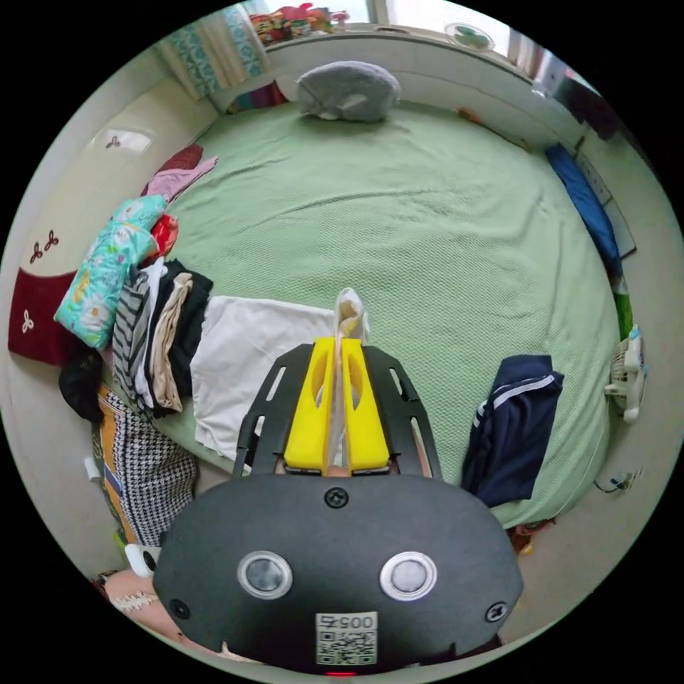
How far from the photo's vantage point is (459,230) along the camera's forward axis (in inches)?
14.24

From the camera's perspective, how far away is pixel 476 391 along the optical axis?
31.6cm

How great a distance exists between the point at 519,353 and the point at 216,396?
2.111 feet

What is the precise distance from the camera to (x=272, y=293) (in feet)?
1.274

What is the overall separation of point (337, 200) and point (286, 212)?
0.128 metres

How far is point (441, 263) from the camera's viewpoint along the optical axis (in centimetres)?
35.7

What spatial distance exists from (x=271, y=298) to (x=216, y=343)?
14.9 cm

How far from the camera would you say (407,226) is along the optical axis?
380 millimetres

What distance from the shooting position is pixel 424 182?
15.97 inches

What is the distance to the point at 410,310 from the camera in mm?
359

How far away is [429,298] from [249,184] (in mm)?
628

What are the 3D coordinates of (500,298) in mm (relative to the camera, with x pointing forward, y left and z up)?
(334, -327, 97)

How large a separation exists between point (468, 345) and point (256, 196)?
0.655 m

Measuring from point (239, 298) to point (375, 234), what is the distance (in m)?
0.318

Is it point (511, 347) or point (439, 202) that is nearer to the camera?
point (511, 347)

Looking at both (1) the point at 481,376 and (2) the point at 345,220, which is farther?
(2) the point at 345,220

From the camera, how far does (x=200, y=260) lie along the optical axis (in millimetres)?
430

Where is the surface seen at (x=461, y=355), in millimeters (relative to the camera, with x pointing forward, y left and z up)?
(330, -217, -18)

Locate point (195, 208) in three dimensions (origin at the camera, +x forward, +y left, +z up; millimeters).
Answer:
(481, 524, 481)

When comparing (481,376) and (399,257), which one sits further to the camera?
(399,257)

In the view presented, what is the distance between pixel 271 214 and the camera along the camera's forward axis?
0.420 meters
